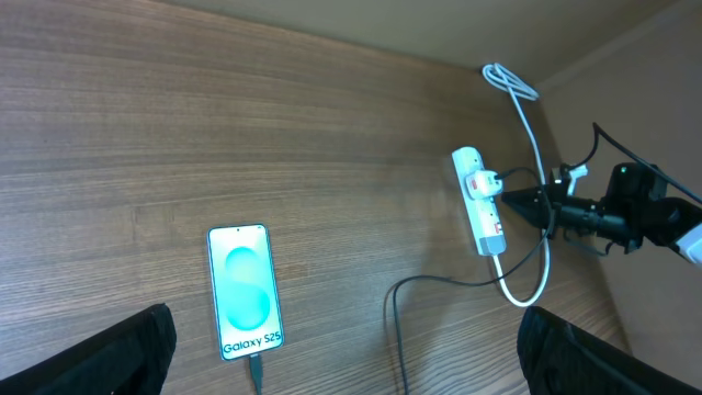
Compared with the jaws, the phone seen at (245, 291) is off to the left.
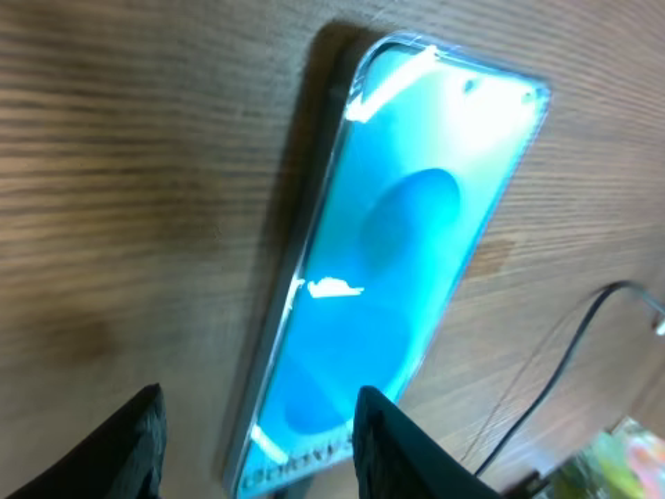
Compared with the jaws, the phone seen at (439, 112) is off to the right.
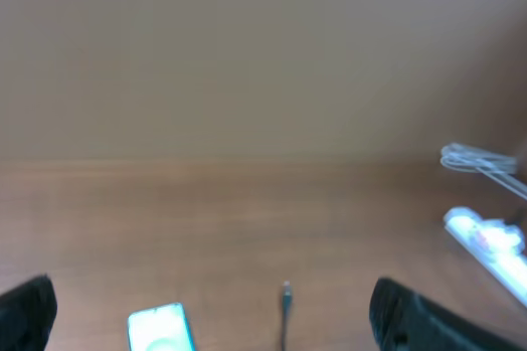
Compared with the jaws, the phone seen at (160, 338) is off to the left.
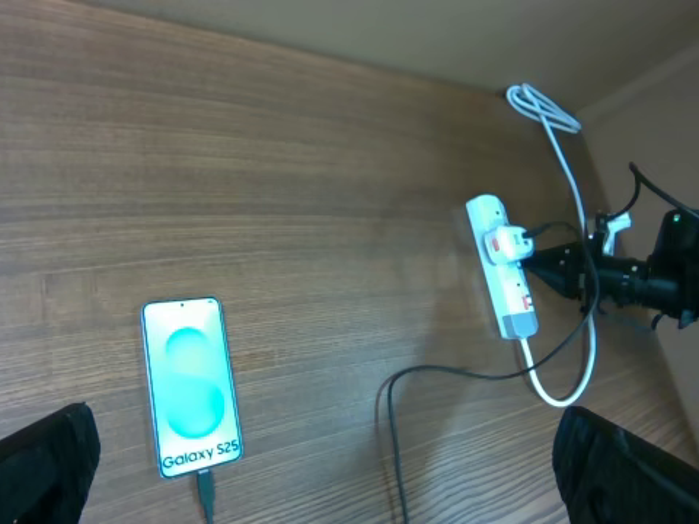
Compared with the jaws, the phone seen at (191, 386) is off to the left.
